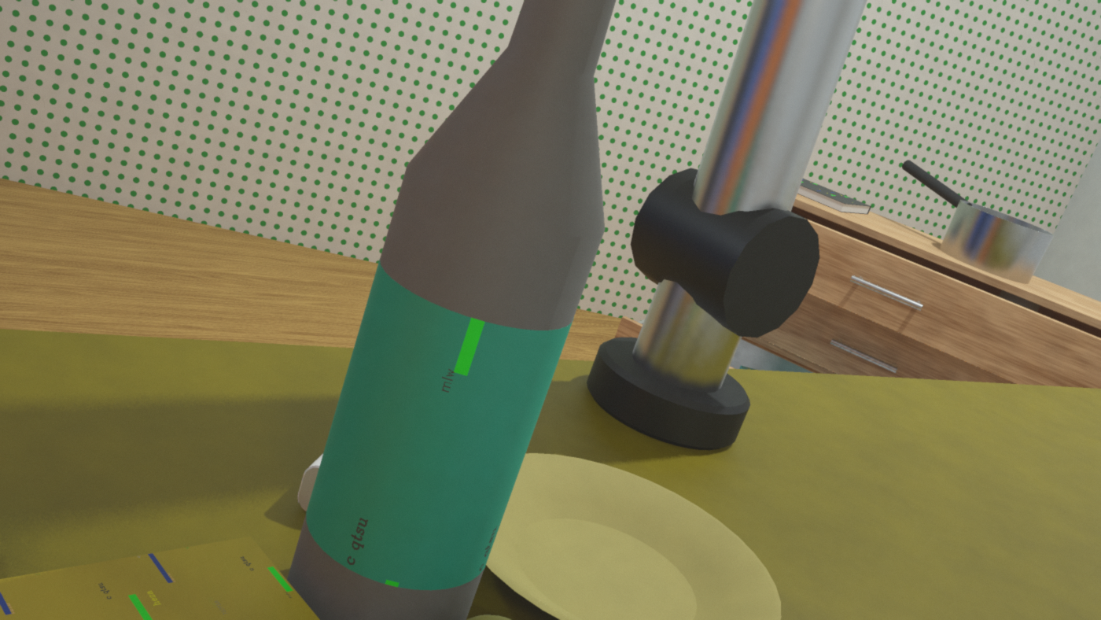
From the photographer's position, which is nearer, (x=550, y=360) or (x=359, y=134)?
(x=550, y=360)

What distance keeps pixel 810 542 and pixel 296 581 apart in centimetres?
35.0

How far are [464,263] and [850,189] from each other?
3170 millimetres

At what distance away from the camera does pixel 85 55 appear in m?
2.571

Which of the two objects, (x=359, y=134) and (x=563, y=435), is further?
(x=359, y=134)

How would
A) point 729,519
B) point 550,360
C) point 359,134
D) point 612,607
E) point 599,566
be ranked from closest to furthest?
point 550,360
point 612,607
point 599,566
point 729,519
point 359,134

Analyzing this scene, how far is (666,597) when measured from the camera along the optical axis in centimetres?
50.5

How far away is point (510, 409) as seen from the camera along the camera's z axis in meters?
0.366

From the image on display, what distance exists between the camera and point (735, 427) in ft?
2.364

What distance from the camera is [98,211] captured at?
2.634m

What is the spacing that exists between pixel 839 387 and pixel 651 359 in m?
0.331

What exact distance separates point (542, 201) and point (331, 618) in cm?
18.0

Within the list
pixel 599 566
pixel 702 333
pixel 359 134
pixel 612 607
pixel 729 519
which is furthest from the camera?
pixel 359 134

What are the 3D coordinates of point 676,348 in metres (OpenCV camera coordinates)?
(0.088, 0.027, 0.708)

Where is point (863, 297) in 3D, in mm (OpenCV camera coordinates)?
(539, -21, 1745)

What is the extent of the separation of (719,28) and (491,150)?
110.81 inches

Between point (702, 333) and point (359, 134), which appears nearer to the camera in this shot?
point (702, 333)

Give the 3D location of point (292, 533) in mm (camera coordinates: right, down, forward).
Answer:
(-117, 101, 460)

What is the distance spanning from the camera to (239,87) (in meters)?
2.699

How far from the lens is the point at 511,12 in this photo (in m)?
2.815

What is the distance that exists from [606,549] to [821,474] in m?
0.273

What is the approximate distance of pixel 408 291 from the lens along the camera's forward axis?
0.352 meters

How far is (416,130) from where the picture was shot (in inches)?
112.91
